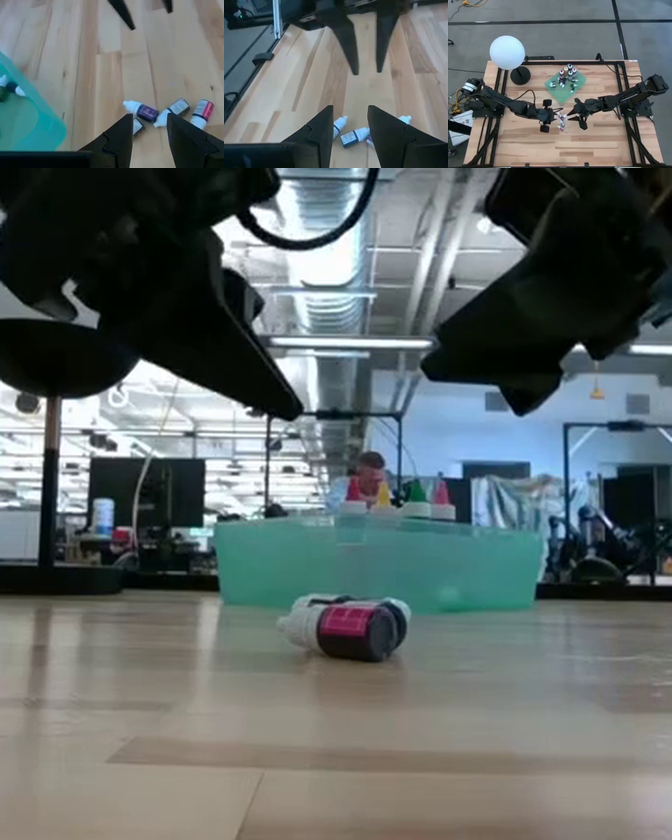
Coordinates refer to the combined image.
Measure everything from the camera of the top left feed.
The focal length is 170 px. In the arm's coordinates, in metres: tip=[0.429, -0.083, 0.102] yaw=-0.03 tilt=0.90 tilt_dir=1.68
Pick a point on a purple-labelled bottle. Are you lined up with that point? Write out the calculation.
Purple-labelled bottle: pixel (141, 110)
Going straight down, the gripper lands at: (160, 152)
Gap right in the picture ≈ -0.018 m
Gap up in the picture ≈ 0.047 m
Picture right, in the arm's axes = (cos(yaw), sin(yaw)) = (cos(-0.03), sin(-0.03)) = (1.000, -0.030)
Picture up, in the arm's axes = (-sin(yaw), cos(yaw)) = (0.030, 1.000)
Move = gap right · picture right + gap up · picture up = -0.018 · (1.000, -0.030) + 0.047 · (0.030, 1.000) = (-0.017, 0.048) m
Goal = tip + move = (0.429, -0.083) + (-0.017, 0.048) = (0.412, -0.035) m
Distance to move = √((-0.017)² + 0.048²) = 0.051 m
Lined up (within 0.02 m)? 0.051 ≥ 0.02, so no
